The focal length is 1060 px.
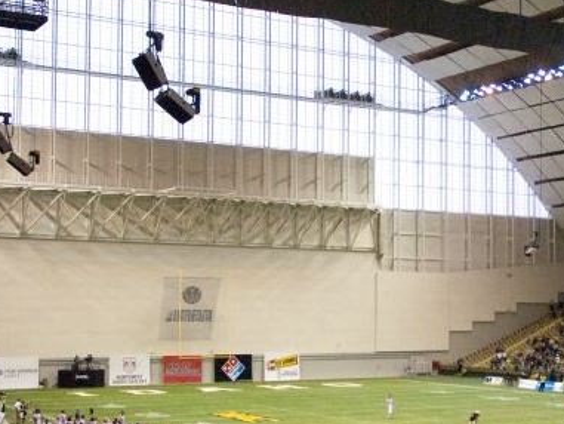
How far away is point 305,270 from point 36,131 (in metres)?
17.0

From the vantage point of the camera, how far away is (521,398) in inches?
2003

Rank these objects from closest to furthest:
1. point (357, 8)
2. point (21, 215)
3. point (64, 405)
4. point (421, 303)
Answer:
point (357, 8)
point (64, 405)
point (21, 215)
point (421, 303)

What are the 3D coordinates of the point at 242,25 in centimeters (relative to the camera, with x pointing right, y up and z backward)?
(-213, 1013, -5857)

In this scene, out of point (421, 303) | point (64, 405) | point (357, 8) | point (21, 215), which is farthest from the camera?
point (421, 303)

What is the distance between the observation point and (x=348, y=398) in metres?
49.9

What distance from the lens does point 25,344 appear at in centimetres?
5348

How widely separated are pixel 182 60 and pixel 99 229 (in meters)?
9.89

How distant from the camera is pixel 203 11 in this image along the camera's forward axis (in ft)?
188

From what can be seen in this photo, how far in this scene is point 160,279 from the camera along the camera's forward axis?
56935 mm

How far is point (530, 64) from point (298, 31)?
15.2m

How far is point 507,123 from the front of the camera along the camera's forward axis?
205ft

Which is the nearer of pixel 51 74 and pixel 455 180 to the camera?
pixel 51 74

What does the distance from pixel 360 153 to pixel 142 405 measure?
74.7 feet

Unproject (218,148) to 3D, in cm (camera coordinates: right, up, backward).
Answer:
(-341, 340, -5814)

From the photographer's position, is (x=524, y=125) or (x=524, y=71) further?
(x=524, y=125)

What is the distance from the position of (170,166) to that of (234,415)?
18.9 metres

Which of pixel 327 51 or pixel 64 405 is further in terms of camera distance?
pixel 327 51

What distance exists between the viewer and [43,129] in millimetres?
53852

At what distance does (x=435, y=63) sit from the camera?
57.3 m

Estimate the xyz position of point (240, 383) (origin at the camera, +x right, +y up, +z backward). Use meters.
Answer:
(-2.23, -9.32, -57.87)

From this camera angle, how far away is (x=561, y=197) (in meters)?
66.2

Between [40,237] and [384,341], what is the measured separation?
2128 cm
